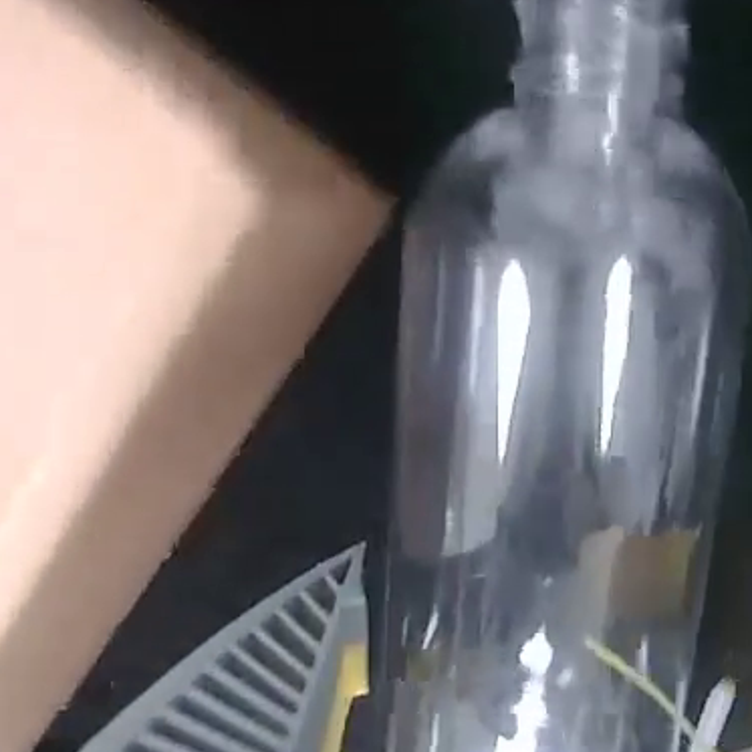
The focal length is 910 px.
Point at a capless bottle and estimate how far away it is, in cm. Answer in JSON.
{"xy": [559, 478], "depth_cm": 13.8}
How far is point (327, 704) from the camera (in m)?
0.127
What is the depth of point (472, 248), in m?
0.134
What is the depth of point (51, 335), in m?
0.203
